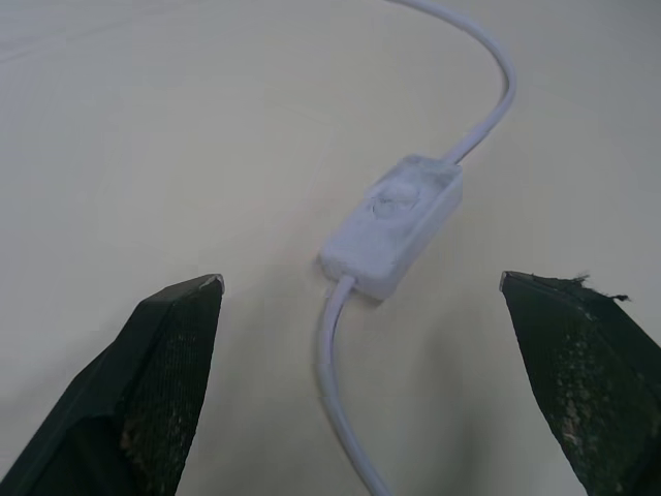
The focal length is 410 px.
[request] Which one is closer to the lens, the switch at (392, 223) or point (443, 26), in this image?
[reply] Depth-wise, of the switch at (392, 223) and point (443, 26), the nearer is the switch at (392, 223).
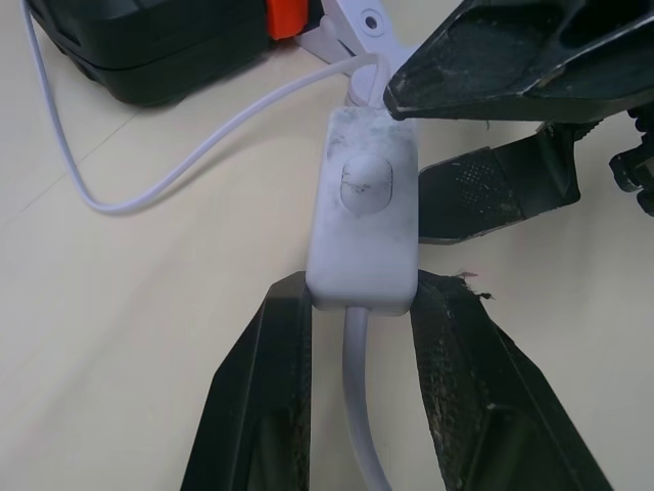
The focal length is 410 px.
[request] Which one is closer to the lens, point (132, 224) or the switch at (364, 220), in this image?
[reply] Depth-wise, of point (132, 224) and the switch at (364, 220), the nearer is the switch at (364, 220).
